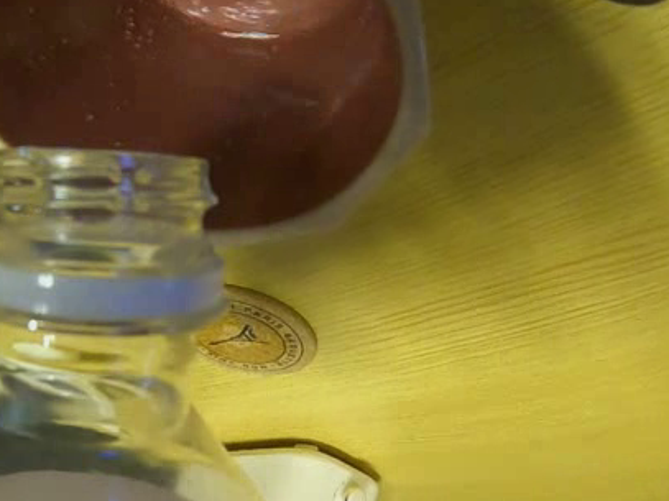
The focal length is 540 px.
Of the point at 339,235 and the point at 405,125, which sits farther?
the point at 339,235

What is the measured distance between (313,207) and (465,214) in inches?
5.33

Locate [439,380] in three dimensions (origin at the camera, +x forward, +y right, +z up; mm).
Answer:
(351, 76, -92)

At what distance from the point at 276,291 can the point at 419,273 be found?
0.09 m

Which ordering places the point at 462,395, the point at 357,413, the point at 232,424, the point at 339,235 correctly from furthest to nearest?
1. the point at 232,424
2. the point at 357,413
3. the point at 462,395
4. the point at 339,235

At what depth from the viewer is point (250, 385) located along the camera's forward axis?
411mm

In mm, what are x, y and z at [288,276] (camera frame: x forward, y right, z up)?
(300, -26, -17)

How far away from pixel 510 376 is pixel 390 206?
16.3cm

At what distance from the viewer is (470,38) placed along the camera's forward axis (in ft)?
0.58

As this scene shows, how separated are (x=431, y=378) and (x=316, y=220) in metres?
0.26

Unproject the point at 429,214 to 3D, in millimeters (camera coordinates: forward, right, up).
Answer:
(247, 45, 19)

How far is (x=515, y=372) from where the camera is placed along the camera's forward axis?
323mm

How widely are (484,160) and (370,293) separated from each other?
11.4cm

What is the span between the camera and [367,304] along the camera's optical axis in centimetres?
30.6

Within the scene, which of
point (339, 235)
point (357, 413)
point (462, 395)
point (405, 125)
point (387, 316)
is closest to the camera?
point (405, 125)

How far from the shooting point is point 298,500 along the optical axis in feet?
1.30

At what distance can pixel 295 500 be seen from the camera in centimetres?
39.7

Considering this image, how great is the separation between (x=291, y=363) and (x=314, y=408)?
78 millimetres

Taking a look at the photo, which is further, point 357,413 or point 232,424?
point 232,424

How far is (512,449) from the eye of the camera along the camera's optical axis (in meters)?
0.41

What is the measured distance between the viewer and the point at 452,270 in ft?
0.89

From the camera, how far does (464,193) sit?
233 mm
